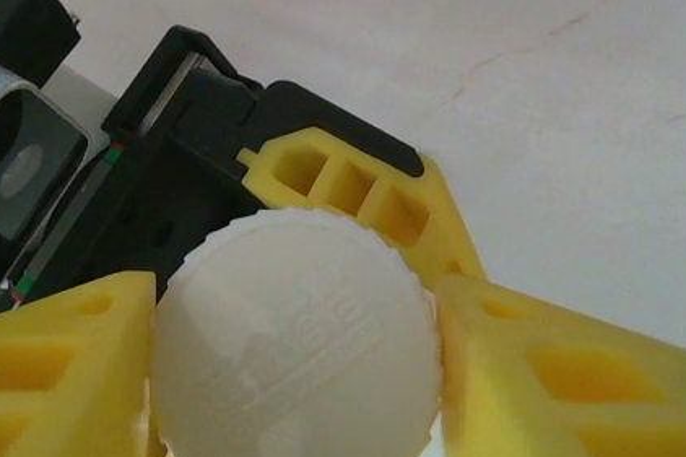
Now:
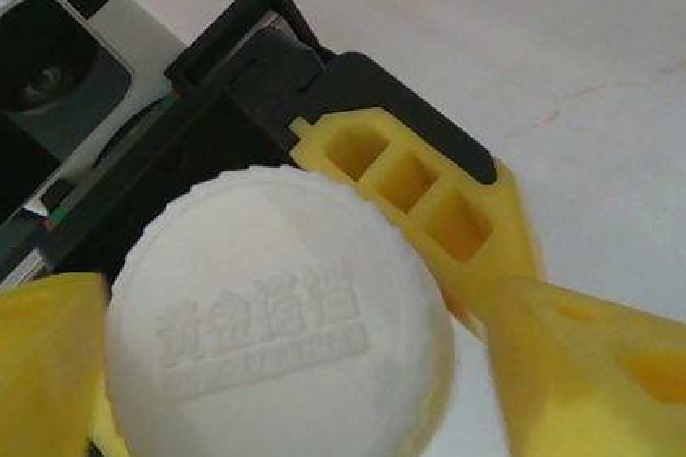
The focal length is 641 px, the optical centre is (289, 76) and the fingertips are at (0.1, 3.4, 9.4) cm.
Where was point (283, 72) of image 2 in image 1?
[220, 109]
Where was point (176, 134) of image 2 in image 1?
[129, 185]
